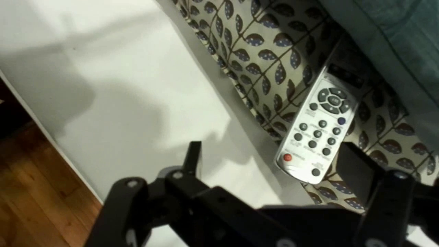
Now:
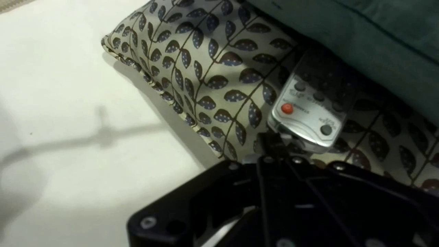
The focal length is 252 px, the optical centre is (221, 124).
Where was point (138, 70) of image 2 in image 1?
[174, 2]
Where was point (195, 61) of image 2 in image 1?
[237, 15]
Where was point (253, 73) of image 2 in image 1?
[286, 38]
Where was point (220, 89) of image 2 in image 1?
[256, 47]
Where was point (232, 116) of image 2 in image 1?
[262, 71]
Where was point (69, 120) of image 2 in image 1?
[107, 42]
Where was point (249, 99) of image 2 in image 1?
[279, 60]
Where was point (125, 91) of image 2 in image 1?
[157, 18]
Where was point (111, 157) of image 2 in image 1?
[147, 81]
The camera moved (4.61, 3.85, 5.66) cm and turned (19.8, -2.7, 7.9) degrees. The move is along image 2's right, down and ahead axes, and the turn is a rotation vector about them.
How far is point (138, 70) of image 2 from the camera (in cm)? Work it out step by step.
Match in image 1: (174, 2)
Lens distortion: small
Without the rotation = (174, 2) rotated by (-19.8, 2.7, -7.9) degrees = (181, 104)
Parallax in x = 181 − 138 = 43 px
Pixels from centre = 181 − 221 = -40 px
Depth = (focal length × move right − pixels from centre × move ahead) / parallax = (252 × 4.61 − (-40) × 5.66) / 43 = (1161.72 − (-226.4)) / 43 = 1388.12 / 43 = 32.3 cm
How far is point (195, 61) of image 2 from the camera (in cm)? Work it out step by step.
Match in image 1: (237, 15)
Lens distortion: small
Without the rotation = (237, 15) rotated by (-19.8, 2.7, -7.9) degrees = (239, 106)
Parallax in y = 106 − 61 = 45 px
Pixels from centre = 106 − 124 = -18 px
Depth = (focal length × move down − pixels from centre × move ahead) / parallax = (252 × 3.85 − (-18) × 5.66) / 45 = (970.2 − (-101.88)) / 45 = 1072.08 / 45 = 23.8 cm
